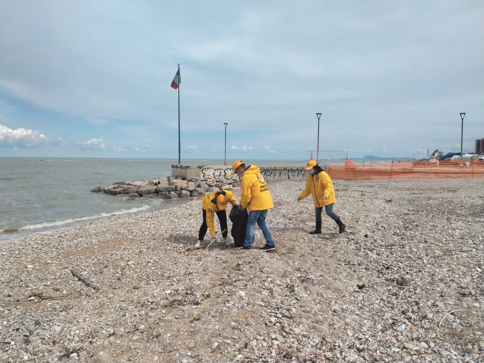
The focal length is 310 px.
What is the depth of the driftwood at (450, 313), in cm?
410.7
